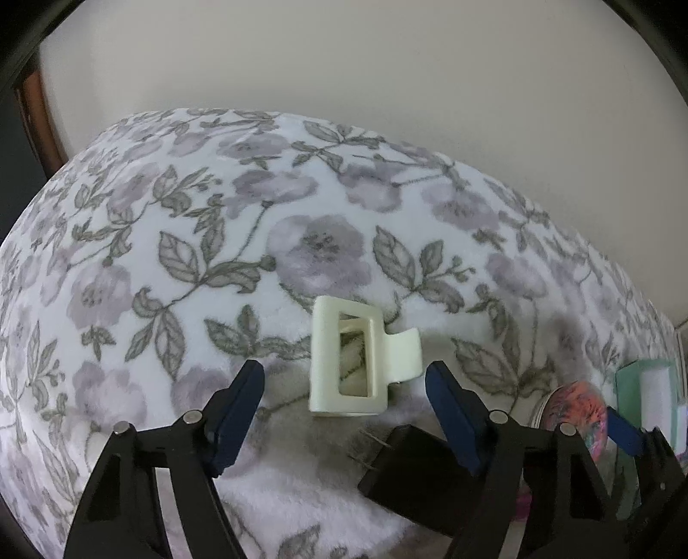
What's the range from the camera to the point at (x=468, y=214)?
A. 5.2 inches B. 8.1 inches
B
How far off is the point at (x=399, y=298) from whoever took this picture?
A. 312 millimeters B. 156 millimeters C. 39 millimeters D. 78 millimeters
B
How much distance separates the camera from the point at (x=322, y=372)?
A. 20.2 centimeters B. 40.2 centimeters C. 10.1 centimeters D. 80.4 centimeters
C
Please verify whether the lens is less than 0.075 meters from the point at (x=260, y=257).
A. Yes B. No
B
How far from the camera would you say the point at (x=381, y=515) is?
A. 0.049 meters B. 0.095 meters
B
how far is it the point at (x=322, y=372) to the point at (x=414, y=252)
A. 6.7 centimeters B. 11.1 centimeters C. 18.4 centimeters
B
